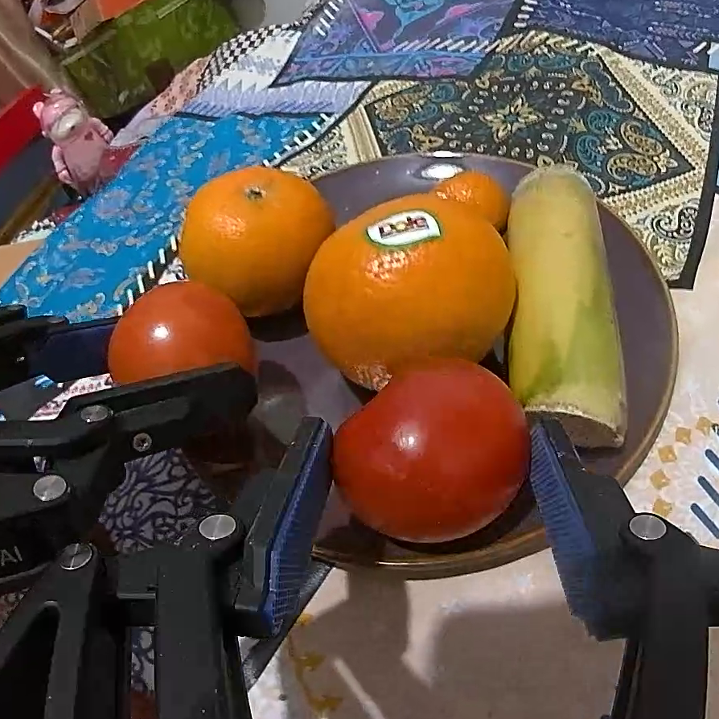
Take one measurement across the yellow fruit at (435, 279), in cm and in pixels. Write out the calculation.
Real span ~ 6.3 cm
Opposite edges: (305, 316), (509, 259)
Span in the image = sqrt((509 - 305)**2 + (316 - 259)**2) = 212 px
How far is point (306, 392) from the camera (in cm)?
17.8
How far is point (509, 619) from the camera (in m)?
0.120
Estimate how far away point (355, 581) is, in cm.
13.5
